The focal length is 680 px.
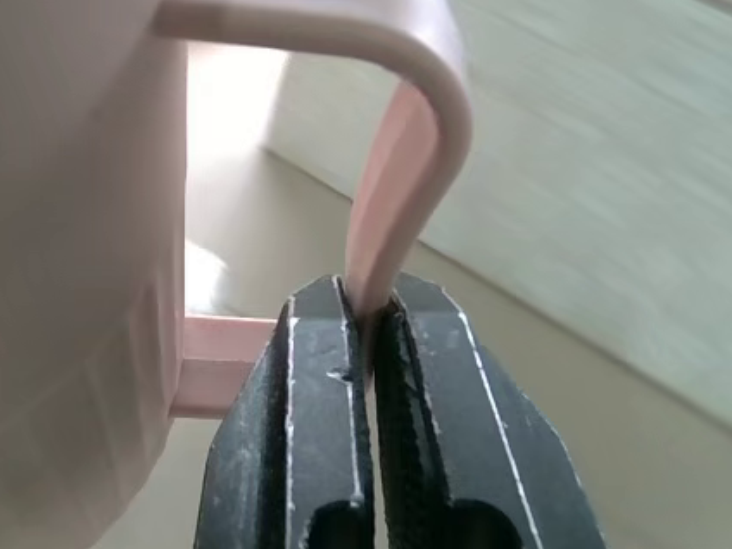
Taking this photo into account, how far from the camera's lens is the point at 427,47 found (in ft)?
0.20

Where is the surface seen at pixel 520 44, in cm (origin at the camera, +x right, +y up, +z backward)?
(4.5, 6.8, -20.0)

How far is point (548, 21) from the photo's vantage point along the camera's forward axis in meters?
0.19

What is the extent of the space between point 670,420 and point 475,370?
20.5cm

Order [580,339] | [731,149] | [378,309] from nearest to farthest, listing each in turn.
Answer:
[378,309] → [731,149] → [580,339]

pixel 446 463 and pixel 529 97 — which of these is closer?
pixel 446 463

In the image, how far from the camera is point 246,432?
66 millimetres

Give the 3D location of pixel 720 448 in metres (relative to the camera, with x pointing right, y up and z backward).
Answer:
(0.121, -0.059, -0.253)

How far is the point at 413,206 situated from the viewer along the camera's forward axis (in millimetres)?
74

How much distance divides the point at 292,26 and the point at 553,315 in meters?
0.21

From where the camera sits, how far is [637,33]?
186 mm

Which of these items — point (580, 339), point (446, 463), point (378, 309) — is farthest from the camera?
point (580, 339)

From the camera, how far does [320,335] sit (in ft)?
0.25

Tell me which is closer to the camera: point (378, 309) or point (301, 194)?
point (378, 309)

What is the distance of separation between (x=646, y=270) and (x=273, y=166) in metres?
0.14

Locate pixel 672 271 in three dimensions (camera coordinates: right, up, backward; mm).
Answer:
(94, 1, -222)

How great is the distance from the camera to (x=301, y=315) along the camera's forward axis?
7.9 centimetres

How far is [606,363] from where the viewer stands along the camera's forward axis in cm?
25.7

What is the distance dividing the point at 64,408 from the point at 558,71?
0.17 metres

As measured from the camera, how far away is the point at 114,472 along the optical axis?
102mm

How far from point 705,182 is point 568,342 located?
7.9 centimetres

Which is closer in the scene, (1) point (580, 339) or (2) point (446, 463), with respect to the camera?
(2) point (446, 463)

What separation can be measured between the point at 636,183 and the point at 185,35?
0.18 meters
